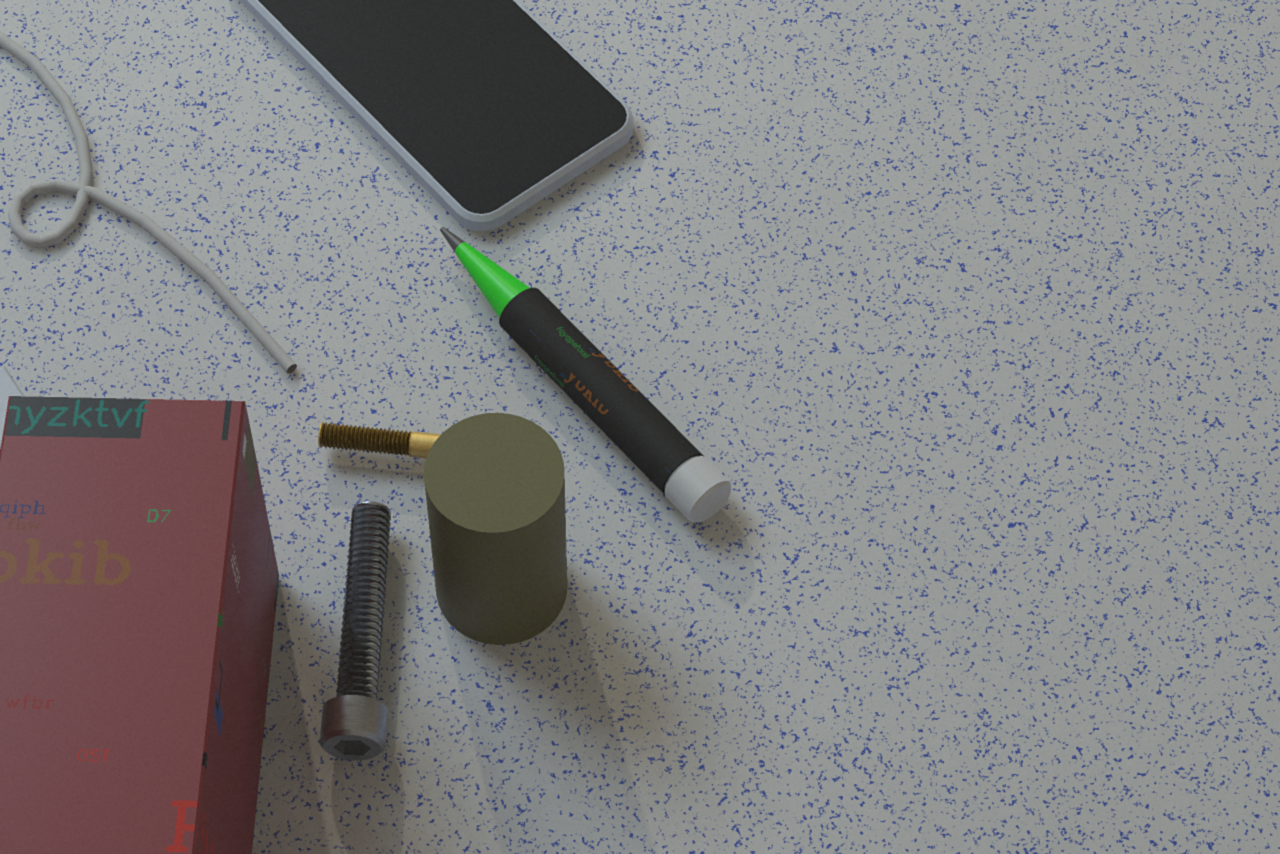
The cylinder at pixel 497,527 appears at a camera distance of 79.0 cm.
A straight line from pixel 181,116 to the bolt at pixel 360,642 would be 21.3 cm long.
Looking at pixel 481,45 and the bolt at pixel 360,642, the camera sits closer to the bolt at pixel 360,642.
